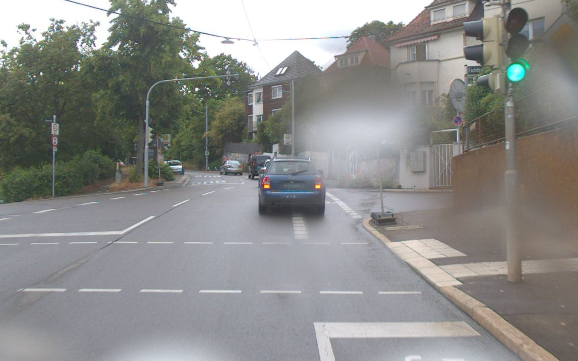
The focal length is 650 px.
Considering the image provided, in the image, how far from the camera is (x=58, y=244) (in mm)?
11193

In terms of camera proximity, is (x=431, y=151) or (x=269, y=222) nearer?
(x=269, y=222)

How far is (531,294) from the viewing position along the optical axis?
21.6ft

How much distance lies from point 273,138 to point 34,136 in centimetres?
3522

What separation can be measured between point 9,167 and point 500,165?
35764 mm

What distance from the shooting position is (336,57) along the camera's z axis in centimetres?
7707

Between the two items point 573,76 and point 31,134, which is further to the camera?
point 31,134

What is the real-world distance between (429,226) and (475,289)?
5.94 m

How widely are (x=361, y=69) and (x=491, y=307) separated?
6937cm

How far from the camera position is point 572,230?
9.36m

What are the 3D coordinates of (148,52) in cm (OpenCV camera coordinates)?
(-810, -706, 3733)

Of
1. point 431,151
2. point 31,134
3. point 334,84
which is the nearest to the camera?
point 431,151

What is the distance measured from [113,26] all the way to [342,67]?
43112 millimetres

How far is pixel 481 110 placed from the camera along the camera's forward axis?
14.6 metres

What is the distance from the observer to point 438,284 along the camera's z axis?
7.85 m

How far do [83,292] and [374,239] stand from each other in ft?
19.3

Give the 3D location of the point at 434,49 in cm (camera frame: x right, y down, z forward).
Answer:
(1091, -939, 4824)

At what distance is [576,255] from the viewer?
8.81m

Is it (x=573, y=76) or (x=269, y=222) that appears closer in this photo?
(x=573, y=76)

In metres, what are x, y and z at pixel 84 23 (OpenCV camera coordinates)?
(-12.49, -9.13, 39.31)

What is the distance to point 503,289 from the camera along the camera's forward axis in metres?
6.98

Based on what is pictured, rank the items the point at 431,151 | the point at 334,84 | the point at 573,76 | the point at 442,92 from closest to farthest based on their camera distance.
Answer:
the point at 573,76 → the point at 431,151 → the point at 442,92 → the point at 334,84

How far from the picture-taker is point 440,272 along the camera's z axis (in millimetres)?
8108
